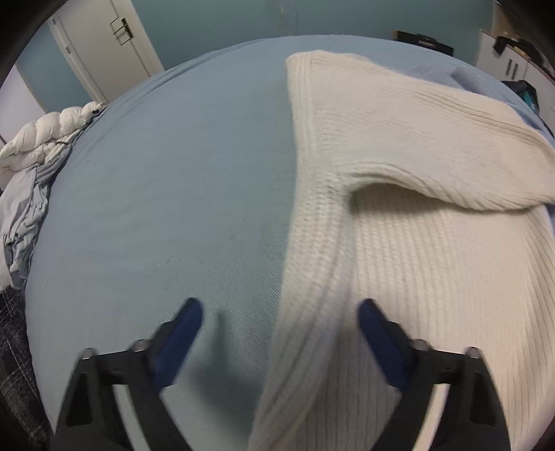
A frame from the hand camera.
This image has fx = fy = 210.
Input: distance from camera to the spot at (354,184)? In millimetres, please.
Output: Somewhere near 113 millimetres.
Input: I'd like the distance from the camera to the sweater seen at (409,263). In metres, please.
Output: The sweater seen at (409,263) sits about 0.113 metres away.
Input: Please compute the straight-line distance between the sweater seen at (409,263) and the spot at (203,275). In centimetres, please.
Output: Straight line: 13.5 centimetres.
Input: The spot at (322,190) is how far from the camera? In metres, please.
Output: That's 0.116 metres.
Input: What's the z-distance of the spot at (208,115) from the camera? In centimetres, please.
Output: I'd estimate 22.9 centimetres.
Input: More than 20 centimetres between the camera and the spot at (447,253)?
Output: no
